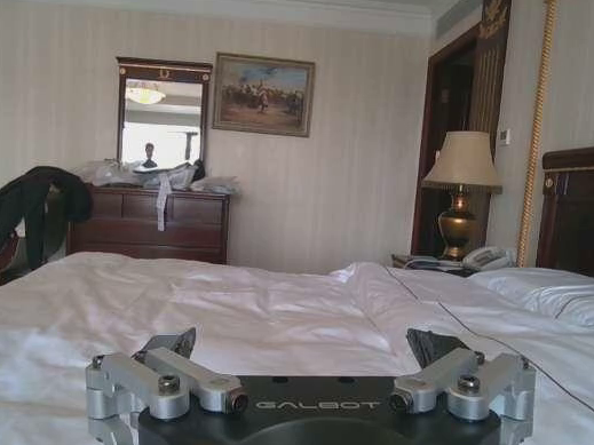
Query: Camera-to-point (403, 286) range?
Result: Looks like 144 cm.
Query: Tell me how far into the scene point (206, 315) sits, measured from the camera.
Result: Its depth is about 112 cm.
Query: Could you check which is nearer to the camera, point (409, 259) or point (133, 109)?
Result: Point (409, 259) is nearer the lens.
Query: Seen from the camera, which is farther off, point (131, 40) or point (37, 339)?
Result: Point (131, 40) is the farther one.
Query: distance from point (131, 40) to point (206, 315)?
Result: About 320 cm.
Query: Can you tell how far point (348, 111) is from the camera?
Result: I'd estimate 382 cm.
